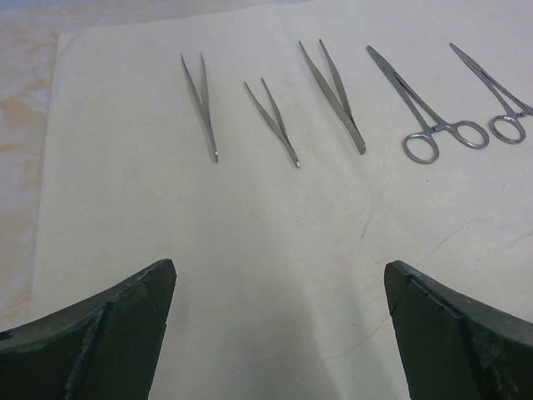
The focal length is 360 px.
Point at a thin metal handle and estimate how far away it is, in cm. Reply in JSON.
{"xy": [502, 118], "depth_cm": 28.4}
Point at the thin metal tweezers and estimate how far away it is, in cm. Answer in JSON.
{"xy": [341, 107], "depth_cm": 29.0}
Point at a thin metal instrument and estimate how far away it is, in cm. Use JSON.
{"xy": [453, 127], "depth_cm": 27.6}
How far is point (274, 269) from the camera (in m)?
0.22
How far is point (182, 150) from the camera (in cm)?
26.5
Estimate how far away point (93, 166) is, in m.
0.26
